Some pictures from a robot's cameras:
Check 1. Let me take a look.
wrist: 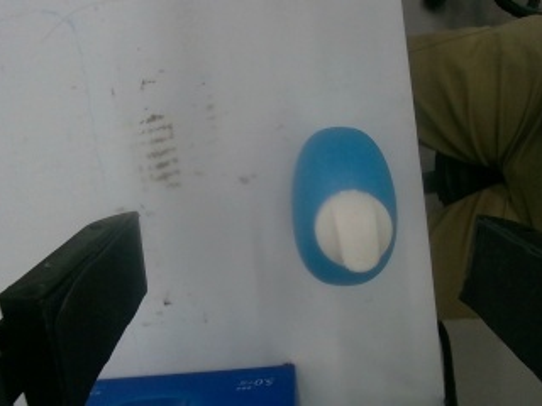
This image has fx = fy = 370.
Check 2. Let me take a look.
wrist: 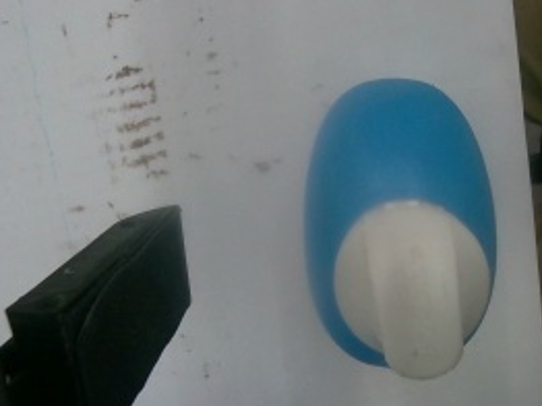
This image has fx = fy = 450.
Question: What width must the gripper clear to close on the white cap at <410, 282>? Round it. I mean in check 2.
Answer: 3 cm

